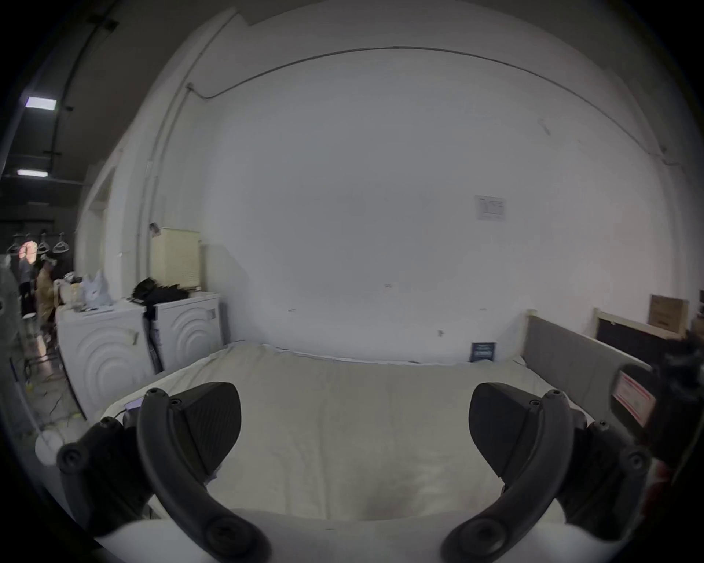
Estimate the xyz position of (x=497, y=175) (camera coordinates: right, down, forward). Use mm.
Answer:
(962, -713, 1053)

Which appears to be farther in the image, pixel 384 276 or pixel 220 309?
pixel 220 309

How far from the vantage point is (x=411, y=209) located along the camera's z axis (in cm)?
118.6

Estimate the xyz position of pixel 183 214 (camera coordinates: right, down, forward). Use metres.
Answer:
(-1.690, -0.678, 1.577)

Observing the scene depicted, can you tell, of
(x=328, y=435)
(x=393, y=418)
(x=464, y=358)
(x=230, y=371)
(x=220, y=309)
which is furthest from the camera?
(x=220, y=309)

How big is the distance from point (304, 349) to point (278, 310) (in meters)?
0.328

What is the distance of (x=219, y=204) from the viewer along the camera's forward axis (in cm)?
146.8

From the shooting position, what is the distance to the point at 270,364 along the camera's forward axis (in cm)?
105.6

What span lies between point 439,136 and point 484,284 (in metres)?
1.018

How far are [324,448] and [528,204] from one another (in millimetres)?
1721

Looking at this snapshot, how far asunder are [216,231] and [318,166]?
3.319 feet

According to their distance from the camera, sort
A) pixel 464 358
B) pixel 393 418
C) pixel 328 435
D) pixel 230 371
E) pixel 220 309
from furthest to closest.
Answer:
pixel 220 309, pixel 464 358, pixel 230 371, pixel 393 418, pixel 328 435

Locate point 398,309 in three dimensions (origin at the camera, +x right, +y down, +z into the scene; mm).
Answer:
(276, 163, 1241)

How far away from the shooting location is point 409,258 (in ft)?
3.968

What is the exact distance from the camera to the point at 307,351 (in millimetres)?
1371

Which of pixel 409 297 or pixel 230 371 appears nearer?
pixel 230 371

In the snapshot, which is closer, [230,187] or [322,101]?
[322,101]

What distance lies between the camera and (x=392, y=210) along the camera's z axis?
1.208m

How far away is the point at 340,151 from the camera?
123.8cm

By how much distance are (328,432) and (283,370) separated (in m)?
0.506

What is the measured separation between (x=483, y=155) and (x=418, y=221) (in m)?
0.696

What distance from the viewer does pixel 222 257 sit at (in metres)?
1.490

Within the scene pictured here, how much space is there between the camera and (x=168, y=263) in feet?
3.557
